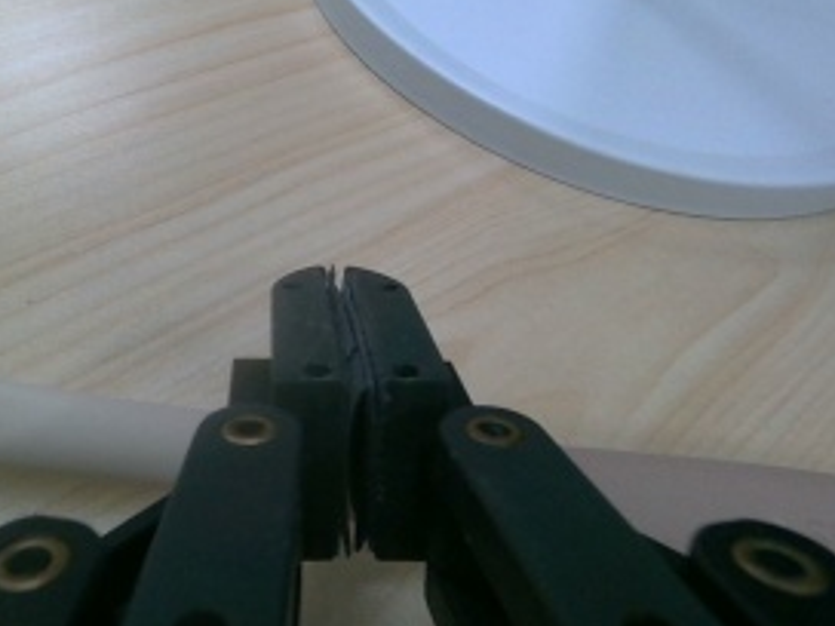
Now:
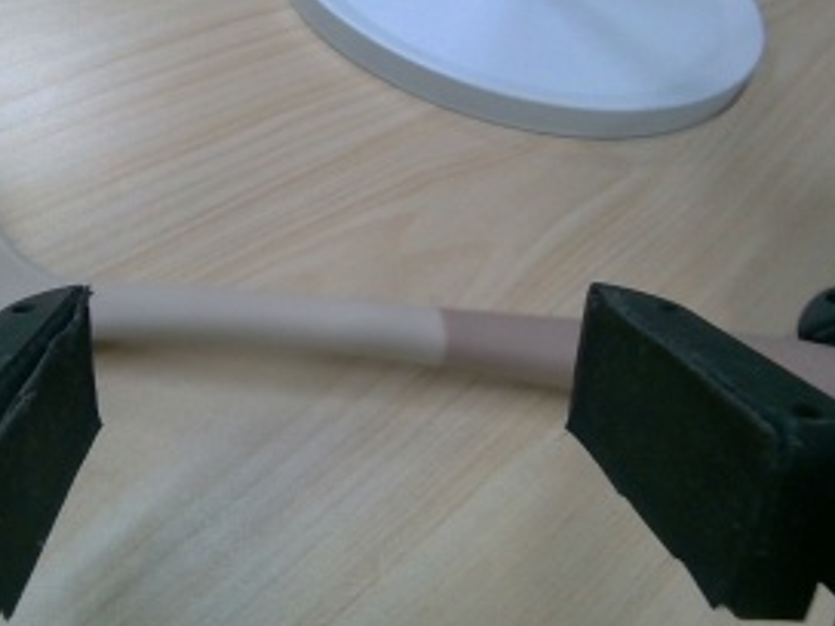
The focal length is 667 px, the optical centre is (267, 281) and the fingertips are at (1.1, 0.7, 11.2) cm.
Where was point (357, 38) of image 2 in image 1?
[400, 57]
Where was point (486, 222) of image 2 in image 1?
[581, 353]
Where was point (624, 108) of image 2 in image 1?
[768, 183]
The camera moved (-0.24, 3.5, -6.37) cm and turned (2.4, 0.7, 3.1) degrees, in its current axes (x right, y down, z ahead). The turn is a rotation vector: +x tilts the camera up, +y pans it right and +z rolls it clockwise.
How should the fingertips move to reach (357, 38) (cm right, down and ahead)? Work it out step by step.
Match in image 1: (400, 57)
Lens distortion: small
Without the rotation = (400, 57) rotated by (-2.4, -0.7, -3.1) degrees = (378, 82)
Disparity in y = 82 - 38 = 44 px
Pixels from centre = 82 - 281 = -199 px
Depth = (focal length × move down - pixels from centre × move ahead) / disparity = (667 × 3.5 - (-199) × (-6.37)) / 44 = (2334.5 - 1267.63) / 44 = 1066.87 / 44 = 24.2 cm
Right of the camera = (x - centre x) × depth / focal length = (357 - 267) × 24.2 / 667 = 3.3 cm
Down from the camera = (y - centre y) × depth / focal length = (38 - 281) × 24.2 / 667 = -8.8 cm
Offset = (right, down, depth) - fingertips = (3.3, -8.8, 24.2) - (1.1, 0.7, 11.2) = (2.2, -9.5, 13.0) cm
Is that point where the fingertips would close? no
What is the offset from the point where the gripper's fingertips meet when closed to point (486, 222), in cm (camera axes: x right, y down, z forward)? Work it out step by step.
Match in image 1: (581, 353)
Lens distortion: small
Without the rotation = (581, 353) rotated by (-2.4, -0.7, -3.1) degrees = (577, 364)
Disparity in y = 364 - 222 = 142 px
Pixels from centre = 364 - 281 = 83 px
Depth = (focal length × move down - pixels from centre × move ahead) / disparity = (667 × 3.5 - 83 × (-6.37)) / 142 = (2334.5 - (-528.71)) / 142 = 2863.21 / 142 = 20.2 cm
Right of the camera = (x - centre x) × depth / focal length = (486 - 267) × 20.2 / 667 = 6.6 cm
Down from the camera = (y - centre y) × depth / focal length = (222 - 281) × 20.2 / 667 = -1.8 cm
Offset = (right, down, depth) - fingertips = (6.6, -1.8, 20.2) - (1.1, 0.7, 11.2) = (5.5, -2.5, 9.0) cm
Is that point where the fingertips would close? no
